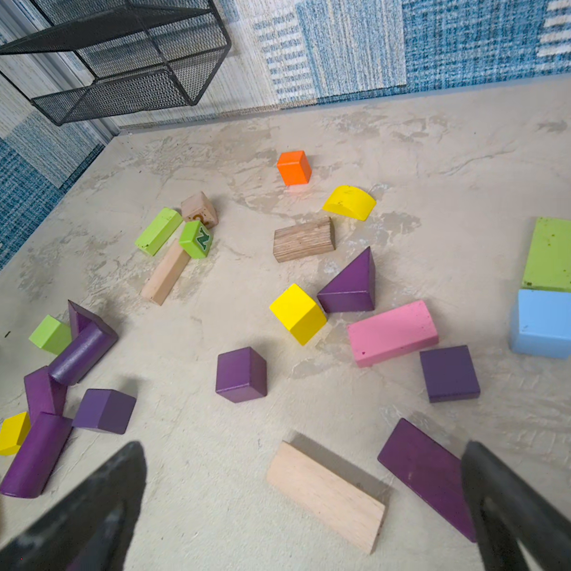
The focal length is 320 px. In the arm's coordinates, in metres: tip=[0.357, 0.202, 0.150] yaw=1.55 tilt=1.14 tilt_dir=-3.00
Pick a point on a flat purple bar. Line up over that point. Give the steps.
Flat purple bar: pixel (426, 475)
Going straight down, the gripper lands at: (375, 505)
Error right in the picture ≈ 0.031 m
Error up in the picture ≈ 0.014 m
Picture right, in the arm's axes = (cos(yaw), sin(yaw)) = (cos(1.55), sin(1.55)) = (0.021, 1.000)
Picture up, in the arm's axes = (-sin(yaw), cos(yaw)) = (-1.000, 0.021)
Move = error right × picture right + error up × picture up = 0.031 × (0.021, 1.000) + 0.014 × (-1.000, 0.021) = (-0.013, 0.031) m
Goal = tip + move = (0.357, 0.202) + (-0.013, 0.031) = (0.344, 0.233) m
Length of the move = √((-0.013)² + 0.031²) = 0.034 m
Already lined up (within 0.02 m)? 0.034 ≥ 0.02, so no
